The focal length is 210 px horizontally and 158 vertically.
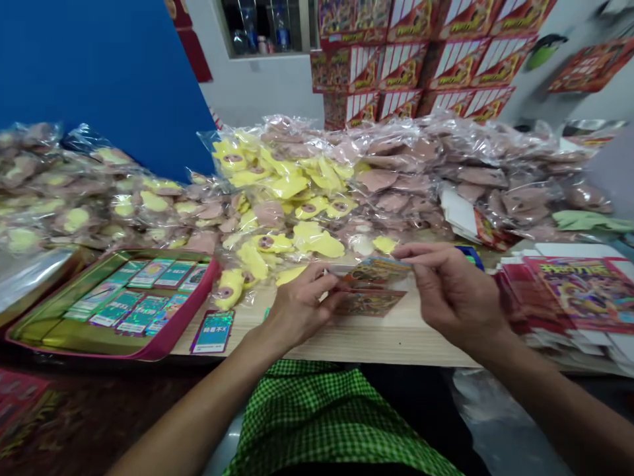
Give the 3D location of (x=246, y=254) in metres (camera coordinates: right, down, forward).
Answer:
(-0.147, 0.046, 0.426)

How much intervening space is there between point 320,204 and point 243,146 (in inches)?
9.75

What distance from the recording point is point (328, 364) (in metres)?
0.466

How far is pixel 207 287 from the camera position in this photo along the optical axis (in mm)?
412

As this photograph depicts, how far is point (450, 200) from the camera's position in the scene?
50.2cm

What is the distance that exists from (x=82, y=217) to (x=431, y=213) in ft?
2.792

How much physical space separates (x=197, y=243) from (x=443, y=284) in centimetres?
53.0

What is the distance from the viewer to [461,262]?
0.172 metres

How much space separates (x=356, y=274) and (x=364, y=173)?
1.217 ft

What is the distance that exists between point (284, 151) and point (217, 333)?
502 millimetres

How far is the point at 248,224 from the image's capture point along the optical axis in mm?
493

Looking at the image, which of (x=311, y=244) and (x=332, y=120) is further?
(x=332, y=120)

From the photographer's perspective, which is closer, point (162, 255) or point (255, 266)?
point (255, 266)

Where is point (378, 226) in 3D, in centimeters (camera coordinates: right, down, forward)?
(16.5, -4.1, 56.2)

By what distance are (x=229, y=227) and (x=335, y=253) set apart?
289mm

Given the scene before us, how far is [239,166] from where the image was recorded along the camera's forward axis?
462 millimetres

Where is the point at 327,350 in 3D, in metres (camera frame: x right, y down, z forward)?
(0.018, 0.247, 0.343)

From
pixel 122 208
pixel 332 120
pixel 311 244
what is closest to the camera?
pixel 311 244

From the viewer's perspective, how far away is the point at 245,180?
1.535 ft

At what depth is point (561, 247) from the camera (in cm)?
37.9

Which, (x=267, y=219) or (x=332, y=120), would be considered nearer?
(x=267, y=219)

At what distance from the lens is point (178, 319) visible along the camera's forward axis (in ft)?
1.163

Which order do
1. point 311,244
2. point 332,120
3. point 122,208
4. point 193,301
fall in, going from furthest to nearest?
point 332,120, point 122,208, point 311,244, point 193,301
